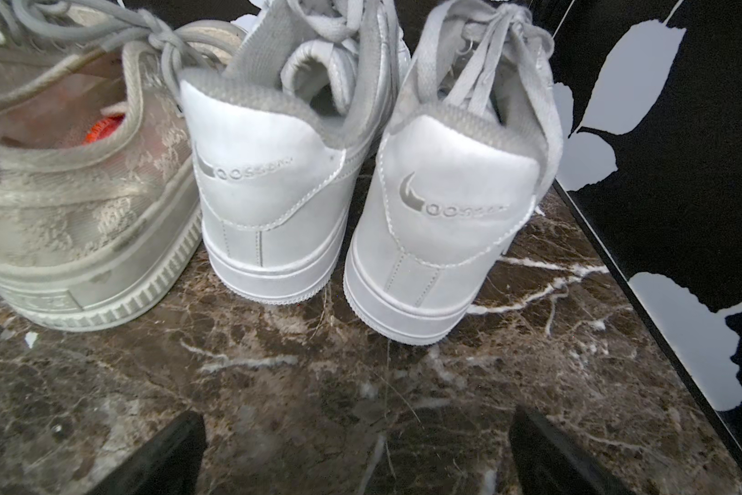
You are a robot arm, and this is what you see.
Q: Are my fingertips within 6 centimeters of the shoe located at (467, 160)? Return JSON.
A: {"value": false}
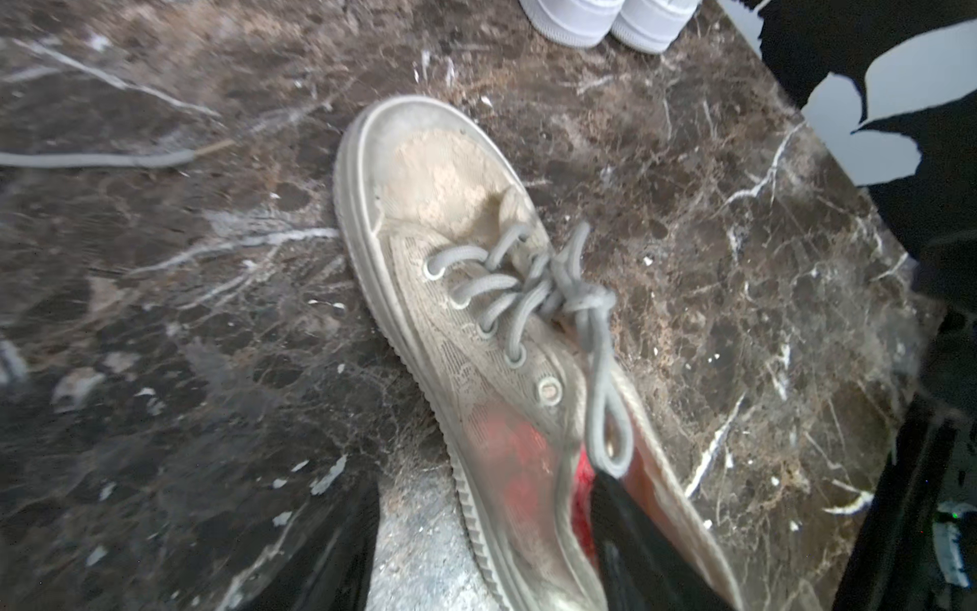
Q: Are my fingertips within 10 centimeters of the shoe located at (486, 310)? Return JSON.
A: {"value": true}
